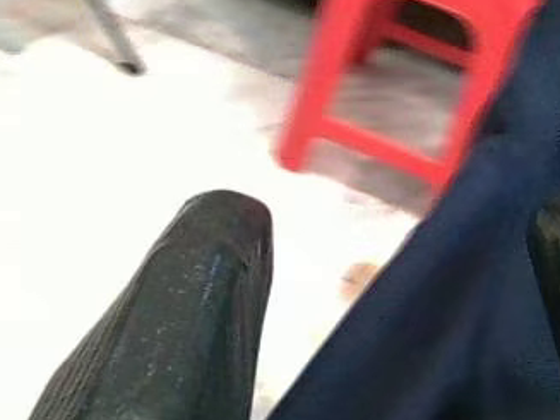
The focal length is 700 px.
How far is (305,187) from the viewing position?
3.716 ft

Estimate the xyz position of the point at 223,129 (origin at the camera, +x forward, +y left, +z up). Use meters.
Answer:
(1.190, 0.094, 0.138)

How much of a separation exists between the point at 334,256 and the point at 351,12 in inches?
14.24

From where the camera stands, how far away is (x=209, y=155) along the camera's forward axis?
1150 mm

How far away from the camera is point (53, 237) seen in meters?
1.021

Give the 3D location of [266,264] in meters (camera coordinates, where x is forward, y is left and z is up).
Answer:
(0.091, 0.002, -0.007)

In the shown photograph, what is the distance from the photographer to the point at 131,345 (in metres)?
0.063

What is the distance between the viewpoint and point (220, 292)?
0.230ft

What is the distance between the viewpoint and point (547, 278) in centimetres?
9.4

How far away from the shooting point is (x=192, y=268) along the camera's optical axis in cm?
7.3

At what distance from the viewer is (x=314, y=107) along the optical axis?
1.057 m

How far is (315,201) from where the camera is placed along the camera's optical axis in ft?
3.664

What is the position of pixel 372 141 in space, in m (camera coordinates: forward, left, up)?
(1.065, -0.145, 0.107)
